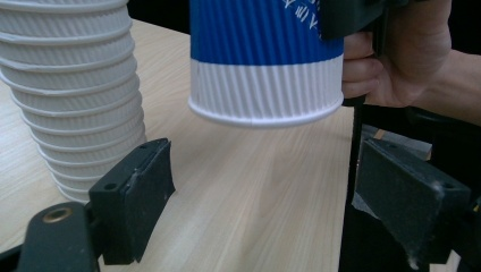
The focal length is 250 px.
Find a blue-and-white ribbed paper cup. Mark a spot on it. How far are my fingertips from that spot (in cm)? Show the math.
Where the fingertips would meet: pixel (261, 152), depth ≈ 11.4 cm
Blue-and-white ribbed paper cup: pixel (266, 66), depth ≈ 9.2 cm
Ahead = object depth - fingertip depth = 9.2 - 11.4 = -2.2 cm
Right of the fingertips ≈ 0.0 cm
Down from the fingertips ≈ -3.4 cm
Distance = √(ahead² + right² + down²) = √((-2.2)² + 0.0² + (-3.4)²) = 4.0 cm
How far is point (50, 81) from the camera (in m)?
0.14
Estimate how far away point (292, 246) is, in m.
0.20
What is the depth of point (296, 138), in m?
0.32
